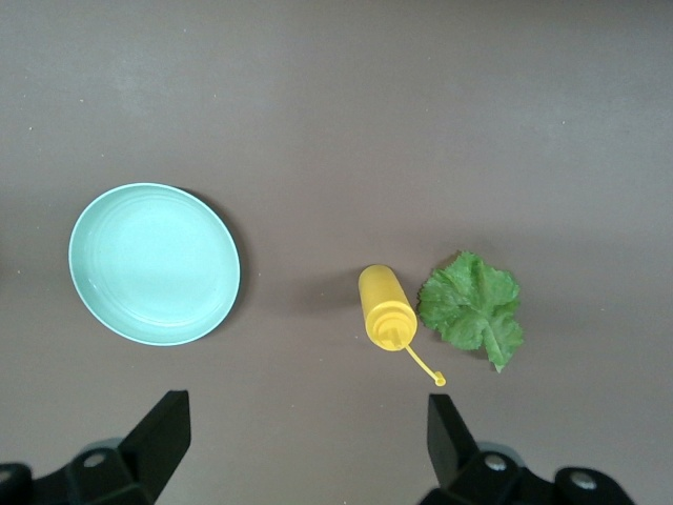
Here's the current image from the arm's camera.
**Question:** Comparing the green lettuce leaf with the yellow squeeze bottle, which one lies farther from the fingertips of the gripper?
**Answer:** the green lettuce leaf

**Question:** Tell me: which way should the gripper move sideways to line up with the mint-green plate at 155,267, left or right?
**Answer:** left

